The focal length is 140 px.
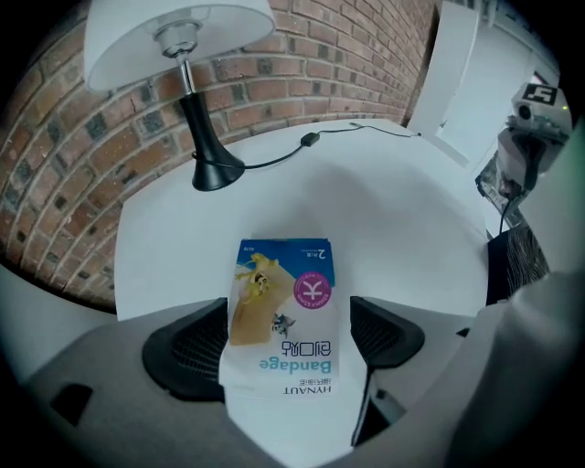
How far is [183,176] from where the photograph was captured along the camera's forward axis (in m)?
0.22

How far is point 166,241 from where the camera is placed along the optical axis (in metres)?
0.15

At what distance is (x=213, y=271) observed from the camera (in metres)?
0.14

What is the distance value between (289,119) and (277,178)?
27.7cm

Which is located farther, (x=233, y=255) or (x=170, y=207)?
(x=170, y=207)

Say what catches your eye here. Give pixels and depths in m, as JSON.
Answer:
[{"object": "bandage packet", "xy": [286, 283], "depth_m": 0.115}]

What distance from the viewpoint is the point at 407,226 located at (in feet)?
0.60

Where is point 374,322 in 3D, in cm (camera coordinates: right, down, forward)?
(4.1, 4.6, 5.6)

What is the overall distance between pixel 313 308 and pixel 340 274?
0.05 meters

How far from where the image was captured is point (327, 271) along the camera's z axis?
0.12 meters

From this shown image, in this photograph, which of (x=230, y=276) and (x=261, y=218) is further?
(x=261, y=218)

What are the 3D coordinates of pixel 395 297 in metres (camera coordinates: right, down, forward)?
(0.119, 0.077, 0.129)

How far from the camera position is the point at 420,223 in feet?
0.62

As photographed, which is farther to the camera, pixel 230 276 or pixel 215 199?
pixel 215 199

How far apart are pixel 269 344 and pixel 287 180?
0.21 metres

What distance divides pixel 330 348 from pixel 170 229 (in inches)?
9.33

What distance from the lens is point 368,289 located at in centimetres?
13.4

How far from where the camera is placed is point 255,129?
31.1 cm
